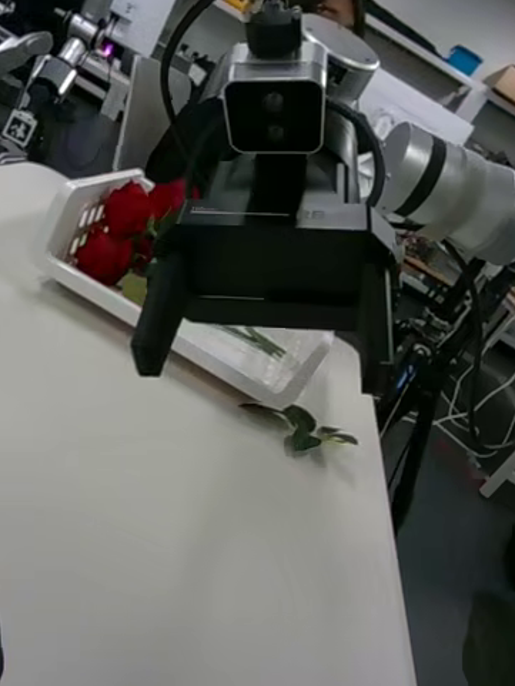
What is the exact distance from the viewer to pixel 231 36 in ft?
17.143

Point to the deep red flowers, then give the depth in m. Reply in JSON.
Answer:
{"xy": [127, 230], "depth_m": 0.713}

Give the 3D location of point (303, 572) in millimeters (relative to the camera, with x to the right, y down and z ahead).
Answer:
(40, 202, 498)

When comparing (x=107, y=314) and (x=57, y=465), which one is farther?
(x=107, y=314)

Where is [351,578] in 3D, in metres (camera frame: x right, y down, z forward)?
(0.087, 0.218, 0.526)

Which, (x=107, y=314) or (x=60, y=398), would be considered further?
(x=107, y=314)

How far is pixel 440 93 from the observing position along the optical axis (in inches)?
206.45

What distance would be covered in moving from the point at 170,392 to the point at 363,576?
27.0 cm

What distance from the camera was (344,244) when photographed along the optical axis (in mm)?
276

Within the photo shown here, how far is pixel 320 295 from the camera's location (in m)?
0.293

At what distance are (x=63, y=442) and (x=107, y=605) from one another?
15.0 centimetres

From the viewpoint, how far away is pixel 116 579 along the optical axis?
39.0cm

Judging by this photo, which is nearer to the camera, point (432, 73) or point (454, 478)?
point (454, 478)

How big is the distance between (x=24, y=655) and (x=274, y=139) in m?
0.322

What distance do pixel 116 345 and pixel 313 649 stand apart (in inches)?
14.71

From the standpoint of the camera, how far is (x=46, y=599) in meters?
0.351

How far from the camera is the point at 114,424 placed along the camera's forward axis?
20.71 inches

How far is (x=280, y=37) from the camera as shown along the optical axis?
278 mm
